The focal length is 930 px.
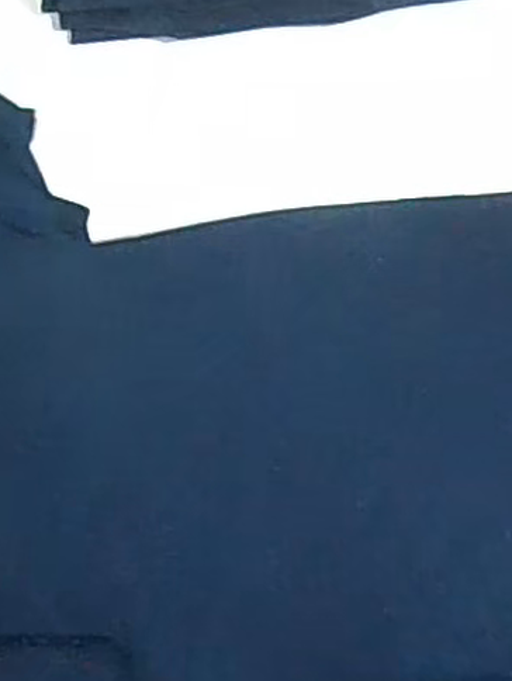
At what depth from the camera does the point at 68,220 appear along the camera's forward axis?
0.586 meters

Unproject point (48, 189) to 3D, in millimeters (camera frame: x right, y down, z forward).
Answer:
(-131, -96, 577)

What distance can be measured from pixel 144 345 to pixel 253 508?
13.1 cm

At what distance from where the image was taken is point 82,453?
0.614 m

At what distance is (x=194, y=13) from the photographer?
601mm

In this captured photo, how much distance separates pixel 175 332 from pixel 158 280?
37mm

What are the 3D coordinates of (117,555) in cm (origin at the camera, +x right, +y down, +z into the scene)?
(-8.9, 13.6, 62.0)

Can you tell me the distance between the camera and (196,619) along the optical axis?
24.69 inches

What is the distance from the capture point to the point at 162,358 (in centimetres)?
61.9

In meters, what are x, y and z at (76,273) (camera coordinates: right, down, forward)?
(-0.115, -0.044, 0.593)

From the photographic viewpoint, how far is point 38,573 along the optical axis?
60.6 cm

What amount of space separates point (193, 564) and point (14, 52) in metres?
0.369

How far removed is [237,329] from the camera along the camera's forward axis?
0.628 m

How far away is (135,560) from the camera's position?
0.622 meters

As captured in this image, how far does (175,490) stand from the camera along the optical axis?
2.063 feet

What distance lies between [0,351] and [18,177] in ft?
0.359
